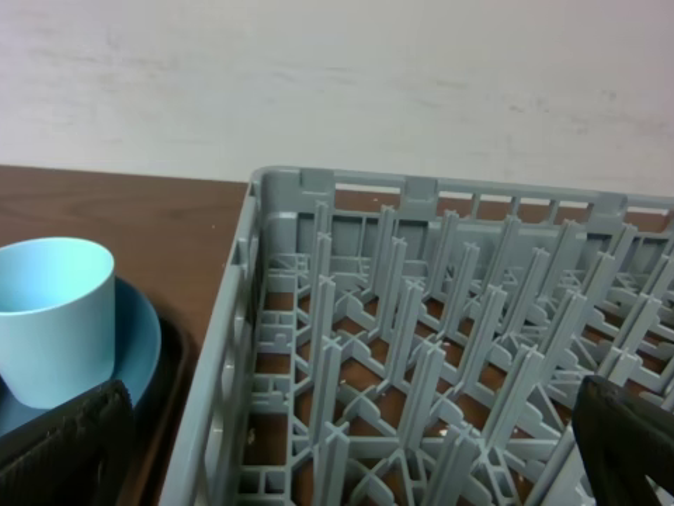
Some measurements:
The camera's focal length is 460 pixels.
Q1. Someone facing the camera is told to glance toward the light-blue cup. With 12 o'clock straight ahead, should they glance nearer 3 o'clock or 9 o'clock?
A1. 3 o'clock

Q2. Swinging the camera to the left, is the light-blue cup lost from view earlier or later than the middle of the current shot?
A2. later

